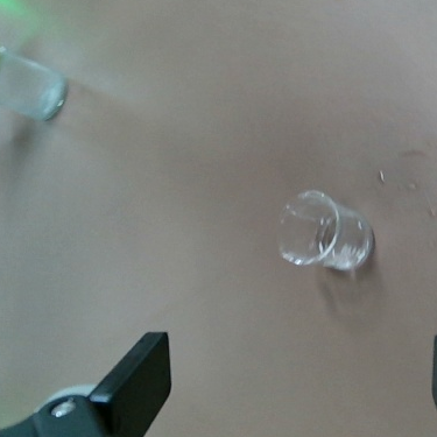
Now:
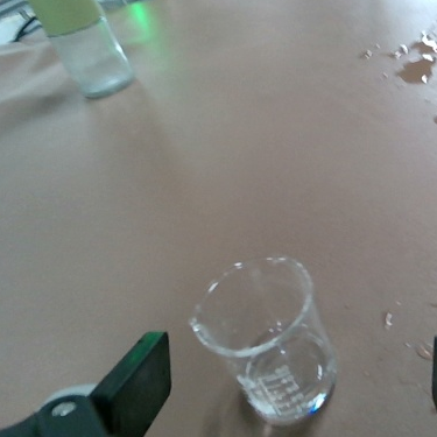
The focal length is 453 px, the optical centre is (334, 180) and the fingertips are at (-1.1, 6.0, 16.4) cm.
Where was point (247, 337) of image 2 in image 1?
[311, 236]
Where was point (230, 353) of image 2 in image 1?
[316, 260]
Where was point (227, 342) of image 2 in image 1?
[306, 249]
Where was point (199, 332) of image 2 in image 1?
[293, 258]
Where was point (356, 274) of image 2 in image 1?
[348, 158]
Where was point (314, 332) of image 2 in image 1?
[345, 213]
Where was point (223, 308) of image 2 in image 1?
[291, 235]
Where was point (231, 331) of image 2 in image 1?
[302, 241]
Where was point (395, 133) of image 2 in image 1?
[312, 25]
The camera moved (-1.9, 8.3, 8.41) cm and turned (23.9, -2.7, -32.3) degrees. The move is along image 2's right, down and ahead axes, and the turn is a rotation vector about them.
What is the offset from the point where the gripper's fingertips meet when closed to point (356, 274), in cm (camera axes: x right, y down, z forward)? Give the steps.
Same point in image 1: (348, 158)
Lens distortion: small
Without the rotation = (348, 158) rotated by (-23.9, 2.7, 32.3) degrees = (325, 363)
Disparity in y = 363 - 274 = 89 px
Pixels from centre = 363 - 180 = 183 px
Depth = (focal length * move down - pixels from centre * move ahead) / disparity = (453 * 8.3 - 183 * 8.41) / 89 = (3759.9 - 1539.03) / 89 = 2220.87 / 89 = 25.0 cm
Right of the camera = (x - centre x) * depth / focal length = (356 - 334) * 25.0 / 453 = 1.2 cm
Down from the camera = (y - centre y) * depth / focal length = (274 - 180) * 25.0 / 453 = 5.2 cm
Offset = (right, down, depth) - fingertips = (1.2, 5.2, 25.0) - (-1.1, 6.0, 16.4) = (2.3, -0.8, 8.6) cm
Would the fingertips close on that exact spot? no
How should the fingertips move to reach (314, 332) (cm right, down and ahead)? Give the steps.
Same point in image 1: (345, 213)
Lens distortion: small
Without the rotation = (345, 213) rotated by (-23.9, 2.7, 32.3) degrees = (289, 418)
Disparity in y = 418 - 332 = 86 px
Pixels from centre = 418 - 180 = 238 px
Depth = (focal length * move down - pixels from centre * move ahead) / disparity = (453 * 8.3 - 238 * 8.41) / 86 = (3759.9 - 2001.58) / 86 = 1758.32 / 86 = 20.4 cm
Right of the camera = (x - centre x) * depth / focal length = (314 - 334) * 20.4 / 453 = -0.9 cm
Down from the camera = (y - centre y) * depth / focal length = (332 - 180) * 20.4 / 453 = 6.8 cm
Offset = (right, down, depth) - fingertips = (-0.9, 6.8, 20.4) - (-1.1, 6.0, 16.4) = (0.2, 0.8, 4.0) cm
Would the fingertips close on that exact spot? no
